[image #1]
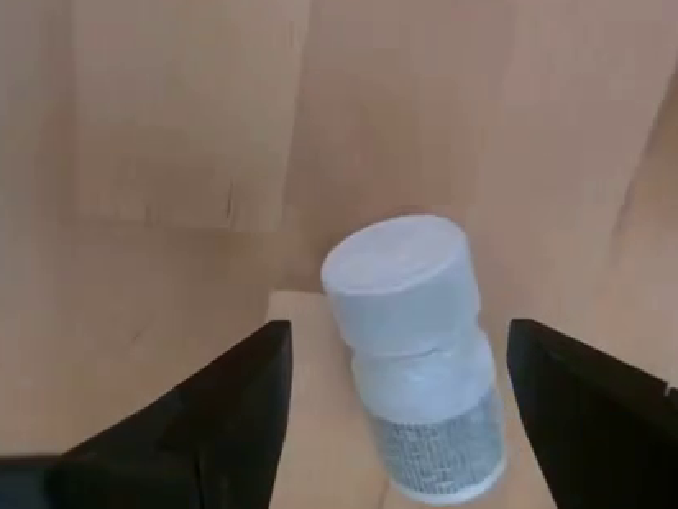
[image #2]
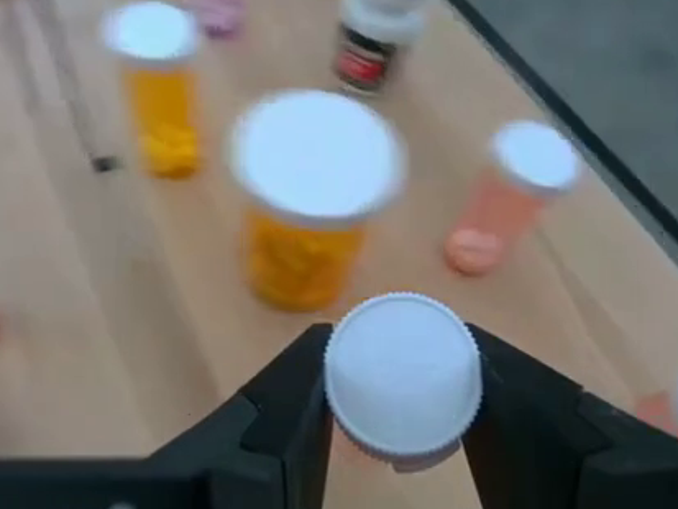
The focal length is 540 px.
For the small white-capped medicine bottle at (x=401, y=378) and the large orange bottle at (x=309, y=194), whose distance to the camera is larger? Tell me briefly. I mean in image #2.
My answer is the large orange bottle.
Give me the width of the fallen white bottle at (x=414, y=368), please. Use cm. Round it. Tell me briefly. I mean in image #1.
3 centimetres, roughly.
